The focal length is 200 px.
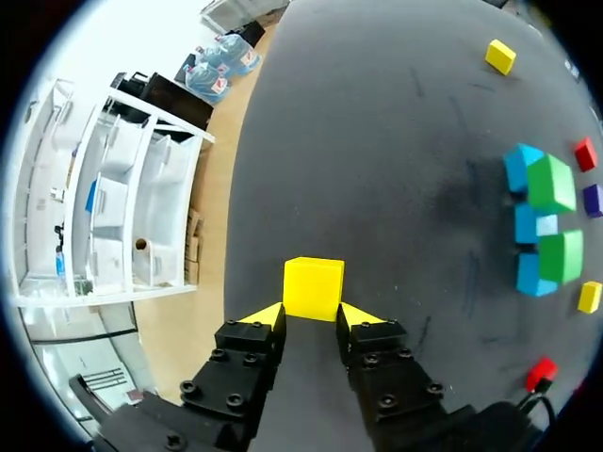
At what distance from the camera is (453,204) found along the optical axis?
4.53 inches

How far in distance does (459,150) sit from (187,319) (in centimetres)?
169.8

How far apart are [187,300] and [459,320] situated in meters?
1.570

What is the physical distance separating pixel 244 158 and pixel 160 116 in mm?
1182

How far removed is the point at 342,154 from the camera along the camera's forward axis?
14.8cm

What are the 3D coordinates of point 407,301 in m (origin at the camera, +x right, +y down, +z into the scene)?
(0.069, 0.051, 0.123)

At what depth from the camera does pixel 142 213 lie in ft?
3.522

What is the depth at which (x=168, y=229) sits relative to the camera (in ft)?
3.550

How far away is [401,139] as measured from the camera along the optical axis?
131 mm

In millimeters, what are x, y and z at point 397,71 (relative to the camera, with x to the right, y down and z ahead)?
(84, -154, 132)

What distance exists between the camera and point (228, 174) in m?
1.119

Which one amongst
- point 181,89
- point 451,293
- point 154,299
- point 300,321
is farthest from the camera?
point 154,299

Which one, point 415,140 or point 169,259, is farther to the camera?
point 169,259

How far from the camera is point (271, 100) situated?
0.590 feet

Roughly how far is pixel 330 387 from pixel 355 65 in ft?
1.024

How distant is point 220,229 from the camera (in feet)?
3.637

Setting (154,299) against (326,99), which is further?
(154,299)

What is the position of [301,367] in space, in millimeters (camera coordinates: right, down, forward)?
(-9, 123, 147)

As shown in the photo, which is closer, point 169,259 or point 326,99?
point 326,99

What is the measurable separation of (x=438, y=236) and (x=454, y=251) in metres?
0.017

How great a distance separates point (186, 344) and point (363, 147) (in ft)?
6.021

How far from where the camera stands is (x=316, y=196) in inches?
6.04

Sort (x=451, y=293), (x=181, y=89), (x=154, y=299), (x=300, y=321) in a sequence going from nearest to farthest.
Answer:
1. (x=451, y=293)
2. (x=300, y=321)
3. (x=181, y=89)
4. (x=154, y=299)
